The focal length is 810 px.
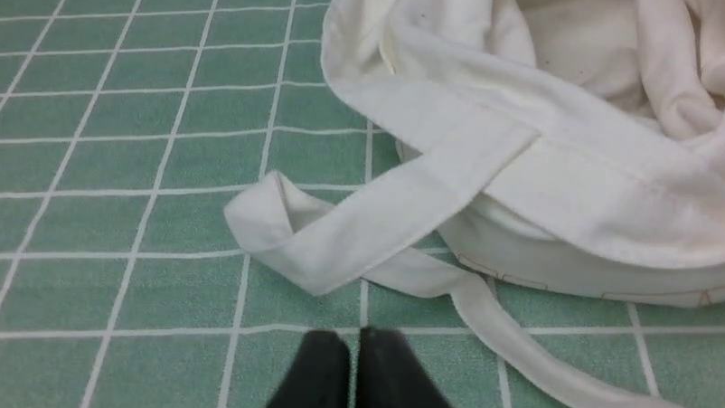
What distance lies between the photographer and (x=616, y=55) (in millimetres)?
368

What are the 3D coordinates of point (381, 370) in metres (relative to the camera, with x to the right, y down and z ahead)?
(0.002, 0.020, 0.101)

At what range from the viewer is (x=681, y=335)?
0.28 metres

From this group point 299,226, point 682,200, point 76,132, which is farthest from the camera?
point 76,132

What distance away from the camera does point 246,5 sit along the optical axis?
46.3cm

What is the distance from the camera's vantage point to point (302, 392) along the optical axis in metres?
0.10

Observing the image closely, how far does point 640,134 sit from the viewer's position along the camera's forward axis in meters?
0.26

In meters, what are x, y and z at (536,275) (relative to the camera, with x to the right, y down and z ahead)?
(0.060, 0.025, 0.286)

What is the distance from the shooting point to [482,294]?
300 mm

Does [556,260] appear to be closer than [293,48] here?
Yes

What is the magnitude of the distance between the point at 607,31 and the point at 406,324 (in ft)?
0.58

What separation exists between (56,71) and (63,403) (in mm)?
211

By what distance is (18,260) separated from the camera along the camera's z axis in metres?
0.32

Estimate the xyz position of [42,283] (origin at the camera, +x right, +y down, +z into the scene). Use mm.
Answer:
(-124, 31, 314)

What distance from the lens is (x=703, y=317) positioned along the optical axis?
288 millimetres

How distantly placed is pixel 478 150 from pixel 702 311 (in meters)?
0.10

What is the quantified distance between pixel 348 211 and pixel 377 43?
8.5cm

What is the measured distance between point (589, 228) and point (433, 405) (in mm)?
171

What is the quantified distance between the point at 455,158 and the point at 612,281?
0.07 metres

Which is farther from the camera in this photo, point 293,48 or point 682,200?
point 293,48

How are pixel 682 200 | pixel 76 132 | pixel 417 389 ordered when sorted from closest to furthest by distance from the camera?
pixel 417 389 < pixel 682 200 < pixel 76 132

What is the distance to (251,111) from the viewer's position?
38.9 centimetres

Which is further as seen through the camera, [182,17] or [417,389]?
[182,17]
